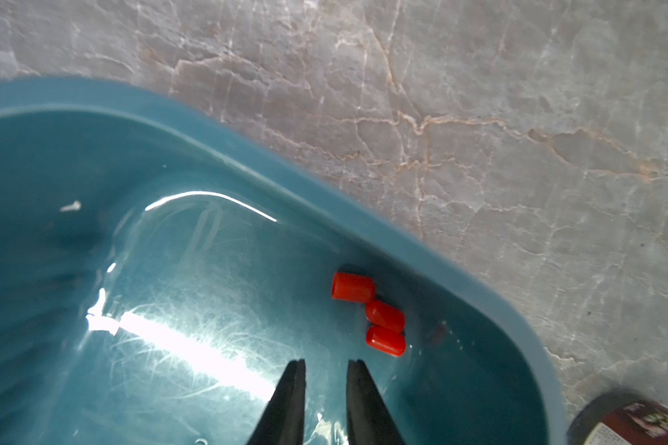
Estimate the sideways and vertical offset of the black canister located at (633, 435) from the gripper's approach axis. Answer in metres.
0.151 right / 0.055 down
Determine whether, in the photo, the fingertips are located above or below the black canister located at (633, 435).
above
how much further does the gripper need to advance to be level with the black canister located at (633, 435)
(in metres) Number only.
0.012
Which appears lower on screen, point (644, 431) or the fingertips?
point (644, 431)
